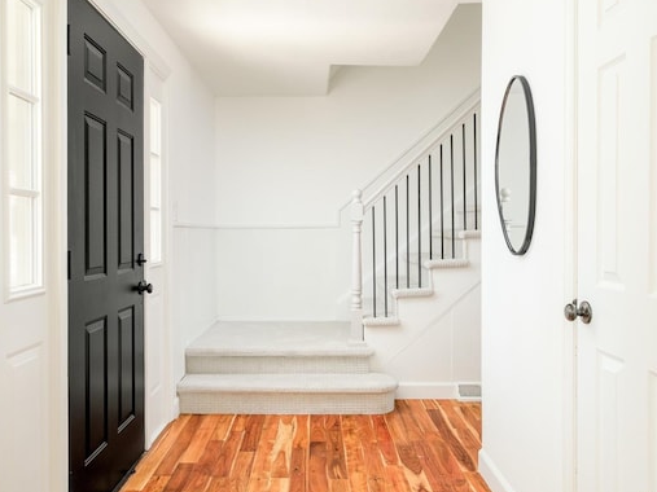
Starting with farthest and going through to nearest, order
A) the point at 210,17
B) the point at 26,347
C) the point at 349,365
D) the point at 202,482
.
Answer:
the point at 349,365
the point at 210,17
the point at 202,482
the point at 26,347

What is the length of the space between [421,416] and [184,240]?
6.90 ft

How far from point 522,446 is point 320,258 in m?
3.24

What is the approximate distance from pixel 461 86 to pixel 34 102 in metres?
4.17

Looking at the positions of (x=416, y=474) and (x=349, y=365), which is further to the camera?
(x=349, y=365)

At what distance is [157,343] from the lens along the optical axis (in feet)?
10.7

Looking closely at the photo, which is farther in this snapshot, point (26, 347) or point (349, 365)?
point (349, 365)

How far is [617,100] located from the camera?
5.08 feet

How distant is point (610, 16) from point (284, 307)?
4.14 meters

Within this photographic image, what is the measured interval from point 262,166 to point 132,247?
2631 millimetres

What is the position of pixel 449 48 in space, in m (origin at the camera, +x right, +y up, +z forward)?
(1.15, 1.90, 5.08)

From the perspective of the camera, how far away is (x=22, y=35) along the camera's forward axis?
1792 mm

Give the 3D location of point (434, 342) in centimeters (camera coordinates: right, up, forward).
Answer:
(79, -72, 398)

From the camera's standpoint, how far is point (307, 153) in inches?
206

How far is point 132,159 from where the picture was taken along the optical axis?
9.08 ft

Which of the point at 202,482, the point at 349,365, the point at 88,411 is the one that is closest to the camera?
the point at 88,411

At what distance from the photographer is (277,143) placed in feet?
17.2

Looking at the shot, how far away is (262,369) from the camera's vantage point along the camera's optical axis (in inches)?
154

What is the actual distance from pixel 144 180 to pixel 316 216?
2.50 metres

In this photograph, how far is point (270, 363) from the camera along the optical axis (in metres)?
3.92

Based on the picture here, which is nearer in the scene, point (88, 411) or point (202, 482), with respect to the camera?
point (88, 411)

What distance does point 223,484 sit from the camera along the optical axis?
2.60 meters

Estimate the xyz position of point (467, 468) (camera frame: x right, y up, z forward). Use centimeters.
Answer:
(73, -117, 282)
